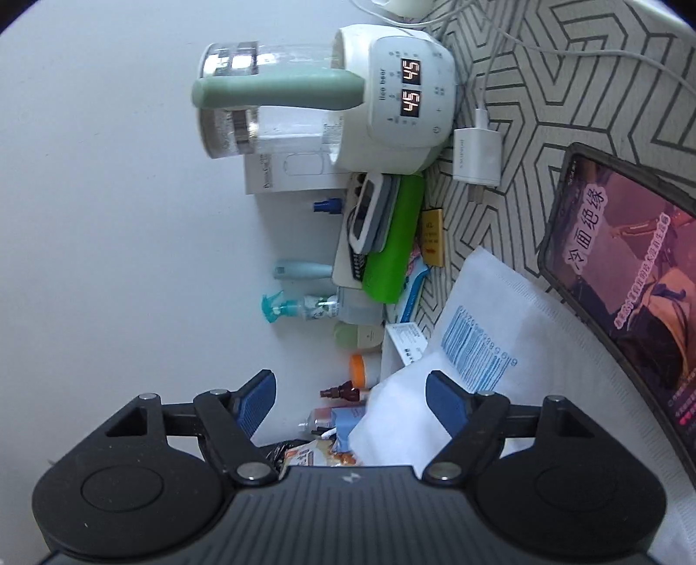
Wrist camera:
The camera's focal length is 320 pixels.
Prompt: Using depth, how far is the surface at [503, 411] from the surface at [151, 118]? Give it in mm.
Response: 576mm

Prompt: Let me know how far beyond the surface at [493, 510] the surface at [172, 341] sits along the viewing direction. Give it in mm.
Response: 581mm

Prompt: I want to know how far the surface at [197, 371] is from the camera. Give it in mm.
Response: 671mm

Prompt: Between the surface at [503, 411] and the surface at [151, 118], which is at greater depth?
Response: the surface at [151, 118]

Prompt: At what distance from the camera does the surface at [204, 278] appear? Give it in mm.
Response: 554mm

Prompt: How far does the camera sit from the surface at [537, 91]? Give it in mm.
Response: 145mm

